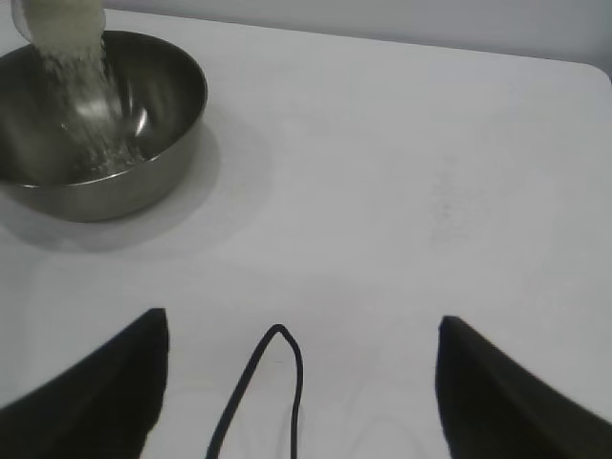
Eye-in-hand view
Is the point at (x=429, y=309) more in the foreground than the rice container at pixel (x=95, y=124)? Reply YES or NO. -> YES
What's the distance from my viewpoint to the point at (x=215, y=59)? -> Around 0.630 metres
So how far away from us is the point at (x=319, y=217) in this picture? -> Around 0.442 metres
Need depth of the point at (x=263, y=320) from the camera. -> Around 0.368 metres
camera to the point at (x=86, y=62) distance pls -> Around 0.457 metres
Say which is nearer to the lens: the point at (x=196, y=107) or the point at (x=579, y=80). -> The point at (x=196, y=107)
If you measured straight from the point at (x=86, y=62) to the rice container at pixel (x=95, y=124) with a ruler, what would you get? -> Around 0.059 metres
